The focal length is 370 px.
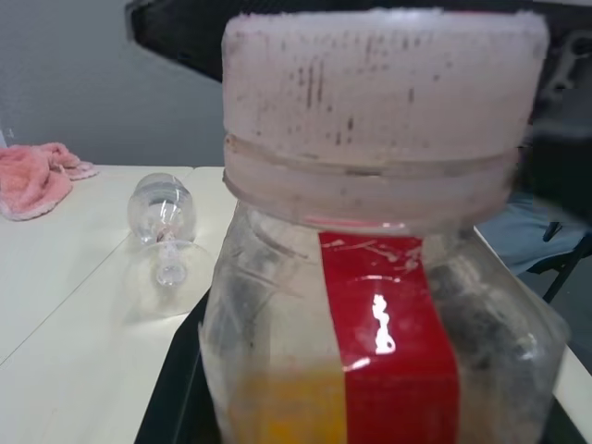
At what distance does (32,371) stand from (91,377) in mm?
48

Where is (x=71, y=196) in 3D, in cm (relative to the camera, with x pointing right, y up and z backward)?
(-34.0, 3.7, -53.8)

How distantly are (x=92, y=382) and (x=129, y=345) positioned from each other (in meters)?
0.036

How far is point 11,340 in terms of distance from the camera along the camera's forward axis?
291 mm

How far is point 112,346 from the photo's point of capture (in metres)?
0.283

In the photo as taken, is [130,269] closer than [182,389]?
No

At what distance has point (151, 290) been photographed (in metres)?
0.340

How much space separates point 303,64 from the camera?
73 millimetres

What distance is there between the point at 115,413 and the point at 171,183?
270 mm

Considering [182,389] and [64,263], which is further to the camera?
[64,263]

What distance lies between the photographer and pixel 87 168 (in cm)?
66.1

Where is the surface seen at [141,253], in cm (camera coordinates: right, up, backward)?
(-16.9, -3.4, -38.9)

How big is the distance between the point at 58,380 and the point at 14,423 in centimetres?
3.3

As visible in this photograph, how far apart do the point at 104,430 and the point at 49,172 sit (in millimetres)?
559

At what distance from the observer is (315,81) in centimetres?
7.3

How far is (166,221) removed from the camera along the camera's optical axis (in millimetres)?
421

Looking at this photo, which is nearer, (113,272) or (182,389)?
(182,389)

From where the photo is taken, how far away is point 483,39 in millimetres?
82

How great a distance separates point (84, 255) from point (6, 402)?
18.2 centimetres

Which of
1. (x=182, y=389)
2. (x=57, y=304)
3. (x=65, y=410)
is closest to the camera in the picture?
(x=182, y=389)

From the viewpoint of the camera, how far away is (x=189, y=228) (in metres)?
0.431

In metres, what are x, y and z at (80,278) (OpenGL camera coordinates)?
(-0.220, -0.057, -0.363)

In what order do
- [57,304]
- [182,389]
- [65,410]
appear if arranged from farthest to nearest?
[57,304] → [65,410] → [182,389]
